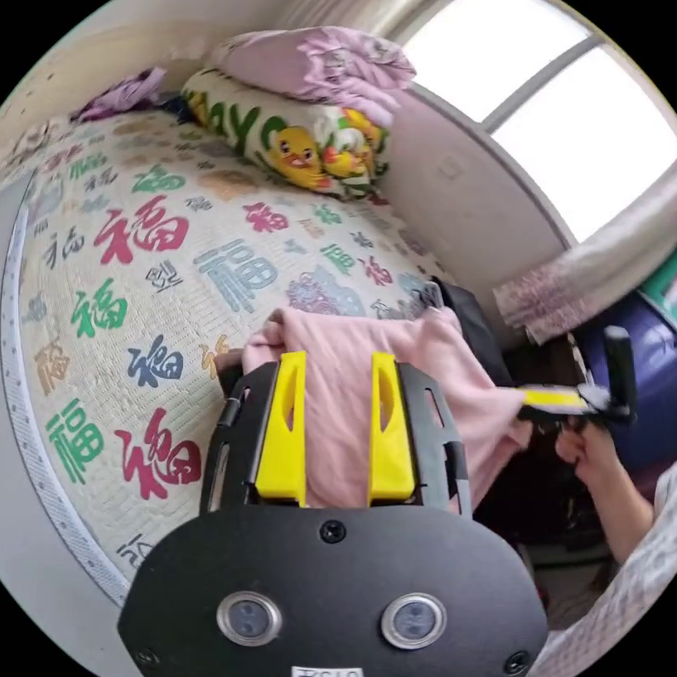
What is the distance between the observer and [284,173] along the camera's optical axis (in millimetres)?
670

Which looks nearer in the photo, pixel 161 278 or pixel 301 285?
pixel 161 278

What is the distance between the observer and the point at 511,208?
0.755 meters

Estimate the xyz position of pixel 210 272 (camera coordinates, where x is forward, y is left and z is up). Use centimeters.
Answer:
(40.9, 25.1, 13.2)

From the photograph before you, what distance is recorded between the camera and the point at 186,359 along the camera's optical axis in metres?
0.315

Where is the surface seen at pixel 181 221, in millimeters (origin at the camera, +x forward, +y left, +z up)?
(429, 361, 274)

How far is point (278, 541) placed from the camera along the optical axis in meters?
0.041

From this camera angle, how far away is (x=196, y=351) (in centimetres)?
32.9

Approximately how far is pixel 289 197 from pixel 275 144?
0.186 meters

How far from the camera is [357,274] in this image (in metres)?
0.644

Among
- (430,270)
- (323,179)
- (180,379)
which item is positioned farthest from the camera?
(430,270)

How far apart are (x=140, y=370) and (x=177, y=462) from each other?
14.5 cm

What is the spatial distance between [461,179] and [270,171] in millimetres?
819

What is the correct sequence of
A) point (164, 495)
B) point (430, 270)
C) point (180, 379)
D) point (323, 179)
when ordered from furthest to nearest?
point (430, 270)
point (323, 179)
point (180, 379)
point (164, 495)

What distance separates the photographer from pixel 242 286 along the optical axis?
1.412 feet

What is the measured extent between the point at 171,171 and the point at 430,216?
42.46 inches

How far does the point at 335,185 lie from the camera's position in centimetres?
78.0

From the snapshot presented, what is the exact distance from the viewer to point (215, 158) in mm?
618

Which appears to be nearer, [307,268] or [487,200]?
[307,268]

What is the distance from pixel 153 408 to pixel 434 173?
128.6 centimetres

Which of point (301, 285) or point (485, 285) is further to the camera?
point (485, 285)

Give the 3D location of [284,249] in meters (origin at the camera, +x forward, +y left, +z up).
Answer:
(0.545, 0.133, 0.222)

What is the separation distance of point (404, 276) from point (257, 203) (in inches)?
21.26
